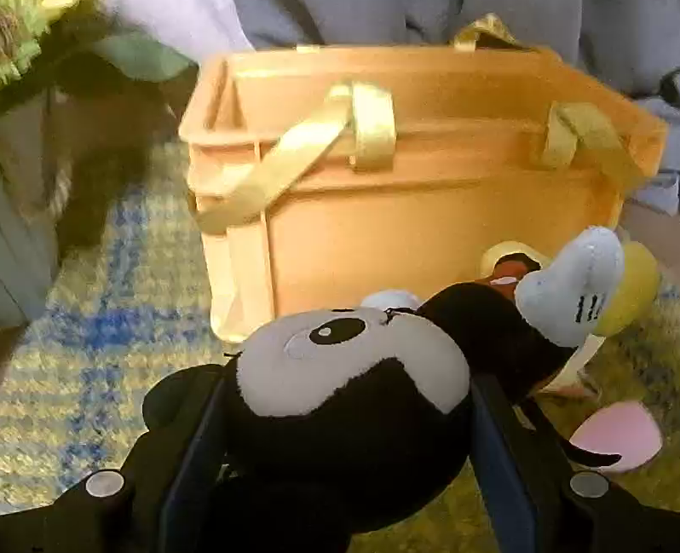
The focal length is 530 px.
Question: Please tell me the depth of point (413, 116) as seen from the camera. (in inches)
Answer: 16.8 inches

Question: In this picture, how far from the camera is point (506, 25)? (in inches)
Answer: 16.0 inches

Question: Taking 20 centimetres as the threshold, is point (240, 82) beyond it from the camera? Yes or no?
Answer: yes

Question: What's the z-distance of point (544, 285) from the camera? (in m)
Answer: 0.102 metres

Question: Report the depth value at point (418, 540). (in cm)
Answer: 22.4 centimetres

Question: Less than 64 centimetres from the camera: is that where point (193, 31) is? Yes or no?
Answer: yes

